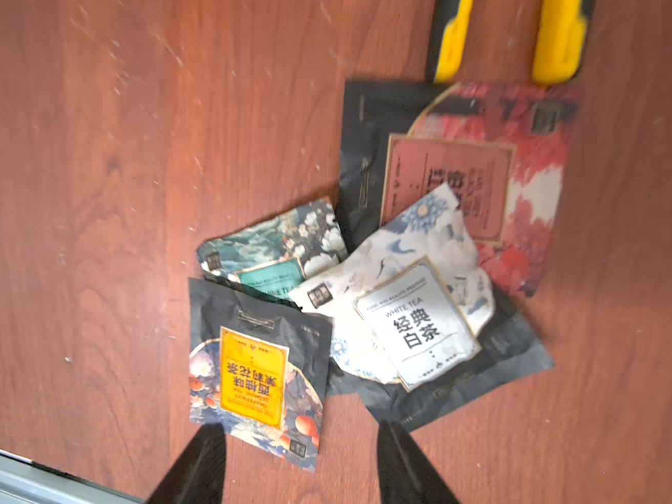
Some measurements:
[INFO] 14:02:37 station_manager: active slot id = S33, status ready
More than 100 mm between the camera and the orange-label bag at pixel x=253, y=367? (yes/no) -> Yes.
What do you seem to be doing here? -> You seem to be about to pick up or sort the packets on the surface.
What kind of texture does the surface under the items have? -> It has a reddish-brown wood grain with scattered pale specks.
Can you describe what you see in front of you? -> Several tea packets with Chinese writing lie in a loose, overlapping group on a reddish-brown wood-grain surface. Parts of yellow and black objects show at the top edge, and two dark gripper fingers reach in from the bottom.
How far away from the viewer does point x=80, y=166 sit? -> 170 mm.
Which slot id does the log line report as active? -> S33
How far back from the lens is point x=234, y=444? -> 191 mm.
